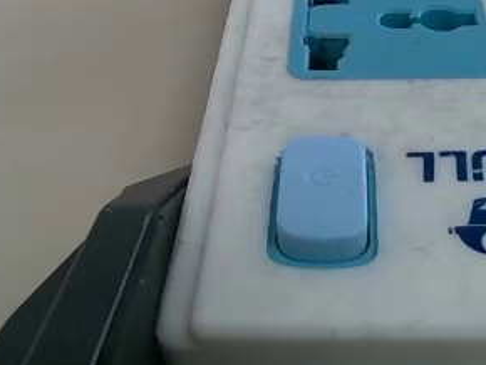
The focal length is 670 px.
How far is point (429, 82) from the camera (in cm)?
9.8
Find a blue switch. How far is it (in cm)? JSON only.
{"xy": [322, 200], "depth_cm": 7.7}
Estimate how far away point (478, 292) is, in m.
0.07
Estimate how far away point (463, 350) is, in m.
0.07
